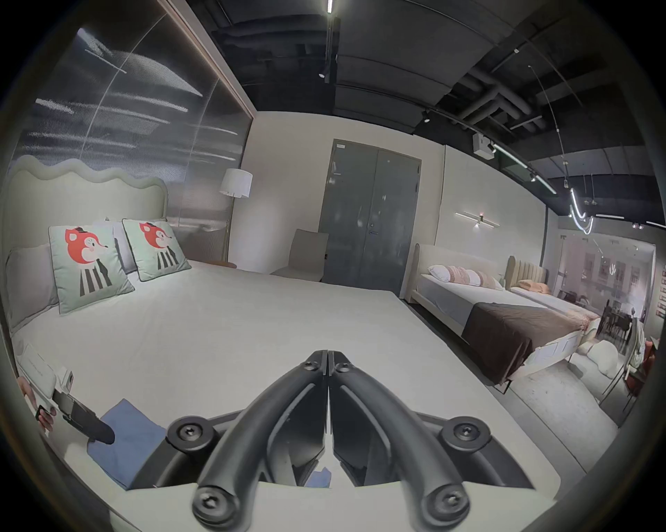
Between the point at 480,195 and the point at 408,118, the lens is nearest to the point at 408,118.
Measured from the camera, the point at 273,102 is 2.43 m away.
The depth at the point at 327,114 is 2.52 m.
From the point at 327,114 to the point at 408,118 it is 1.27 m.
The depth at the point at 331,175 is 2.72 m.
The distance of the point at 422,227 from the point at 480,195 is about 1.45 m.
Relative to the camera, the point at 422,227 sits at a depth of 2.92 m.
The point at 281,105 lies at roughly 2.45 m from the camera.
